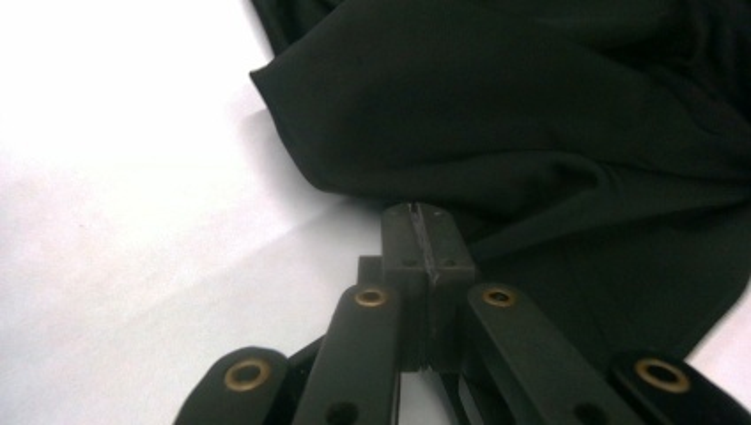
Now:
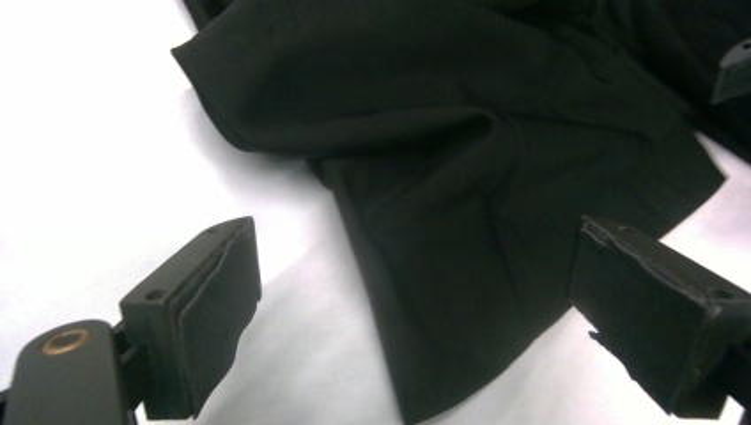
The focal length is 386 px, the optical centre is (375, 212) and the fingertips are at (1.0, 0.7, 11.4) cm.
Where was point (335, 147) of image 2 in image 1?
[421, 193]
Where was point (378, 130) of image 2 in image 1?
[463, 175]
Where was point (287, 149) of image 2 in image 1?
[369, 193]
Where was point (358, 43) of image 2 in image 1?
[448, 78]
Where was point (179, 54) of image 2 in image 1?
[259, 78]
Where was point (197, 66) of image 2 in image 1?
[278, 94]
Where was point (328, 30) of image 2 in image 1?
[418, 63]
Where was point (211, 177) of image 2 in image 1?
[280, 212]
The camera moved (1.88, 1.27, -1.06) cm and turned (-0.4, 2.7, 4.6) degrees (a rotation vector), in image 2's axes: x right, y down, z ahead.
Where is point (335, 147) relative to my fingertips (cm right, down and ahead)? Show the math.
Same point in image 1: (421, 193)
Lens distortion: small
Corrected for the turn = (421, 193) rotated by (0.4, -2.7, -4.6) degrees = (401, 188)
Disparity in x = 401 - 335 = 66 px
Pixels from centre = 401 - 375 = 26 px
Depth = (focal length * move right - pixels from centre * move ahead) / disparity = (386 * 1.88 - 26 * (-1.06)) / 66 = (725.68 - (-27.56)) / 66 = 753.24 / 66 = 11.4 cm
Right of the camera = (x - centre x) * depth / focal length = (335 - 375) * 11.4 / 386 = -1.2 cm
Down from the camera = (y - centre y) * depth / focal length = (147 - 212) * 11.4 / 386 = -1.9 cm
Offset = (right, down, depth) - fingertips = (-1.2, -1.9, 11.4) - (1.0, 0.7, 11.4) = (-2.2, -2.6, 0.0) cm
If I closed now, would that point be between the fingertips? no
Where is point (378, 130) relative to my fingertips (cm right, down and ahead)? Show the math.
Same point in image 1: (463, 175)
Lens distortion: small
Corrected for the turn = (463, 175) rotated by (0.4, -2.7, -4.6) degrees = (441, 166)
Disparity in x = 441 - 378 = 63 px
Pixels from centre = 441 - 375 = 66 px
Depth = (focal length * move right - pixels from centre * move ahead) / disparity = (386 * 1.88 - 66 * (-1.06)) / 63 = (725.68 - (-69.96)) / 63 = 795.64 / 63 = 12.6 cm
Right of the camera = (x - centre x) * depth / focal length = (378 - 375) * 12.6 / 386 = 0.1 cm
Down from the camera = (y - centre y) * depth / focal length = (130 - 212) * 12.6 / 386 = -2.7 cm
Offset = (right, down, depth) - fingertips = (0.1, -2.7, 12.6) - (1.0, 0.7, 11.4) = (-0.9, -3.4, 1.2) cm
If I closed now, would that point be between the fingertips? no
